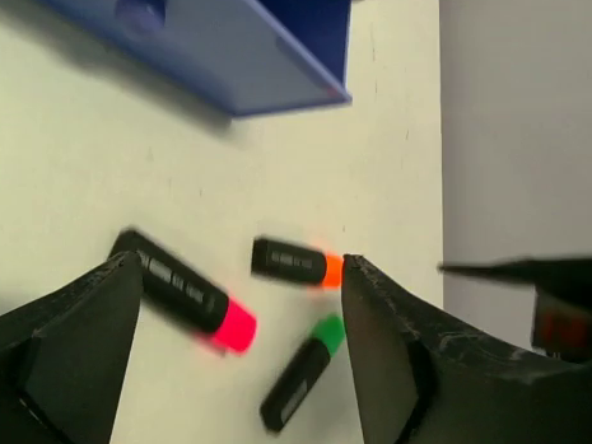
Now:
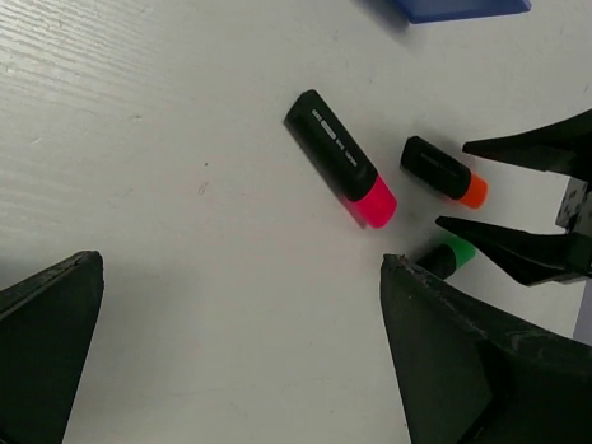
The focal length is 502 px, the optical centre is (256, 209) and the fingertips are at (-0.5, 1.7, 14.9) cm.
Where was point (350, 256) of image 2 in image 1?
[216, 397]
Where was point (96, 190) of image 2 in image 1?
out of view
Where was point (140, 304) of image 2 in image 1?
out of view
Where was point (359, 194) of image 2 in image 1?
[213, 326]
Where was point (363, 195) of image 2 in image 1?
[218, 325]
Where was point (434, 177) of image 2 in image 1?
[290, 272]
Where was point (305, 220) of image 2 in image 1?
[154, 381]
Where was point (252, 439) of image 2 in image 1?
out of view
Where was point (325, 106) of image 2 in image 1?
[150, 244]
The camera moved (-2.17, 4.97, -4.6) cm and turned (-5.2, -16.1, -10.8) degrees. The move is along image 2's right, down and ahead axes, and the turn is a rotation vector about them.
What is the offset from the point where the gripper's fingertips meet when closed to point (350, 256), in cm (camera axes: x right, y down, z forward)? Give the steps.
Match in image 1: (216, 397)
Lens distortion: small
Corrected for the turn = (216, 397) rotated by (5.2, 16.1, 10.8) degrees = (327, 351)
Disparity in y = 351 − 256 = 95 px
Pixels from centre = 351 − 209 = 142 px
Depth = (focal length × move down − pixels from centre × move ahead) / disparity = (502 × 4.97 − 142 × (-4.6)) / 95 = (2494.94 − (-653.2)) / 95 = 3148.14 / 95 = 33.1 cm
Right of the camera = (x − centre x) × depth / focal length = (350 − 256) × 33.1 / 502 = 6.2 cm
Down from the camera = (y − centre y) × depth / focal length = (256 − 209) × 33.1 / 502 = 3.1 cm
From the fingertips = (right, down, depth) − fingertips = (6.2, 3.1, 33.1) − (-0.5, 1.7, 14.9) = (6.7, 1.4, 18.2) cm
Between the fingers? no
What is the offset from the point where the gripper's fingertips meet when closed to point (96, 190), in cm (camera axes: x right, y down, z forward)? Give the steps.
Match in image 1: out of view, so can't triangulate
Depth by eye ≈ 21.6 cm
Right of the camera = (x − centre x) × depth / focal length = (96 − 256) × 21.6 / 502 = -6.9 cm
Down from the camera = (y − centre y) × depth / focal length = (190 − 209) × 21.6 / 502 = -0.8 cm
From the fingertips = (right, down, depth) − fingertips = (-6.9, -0.8, 21.6) − (-0.5, 1.7, 14.9) = (-6.4, -2.5, 6.7) cm
Between the fingers? no
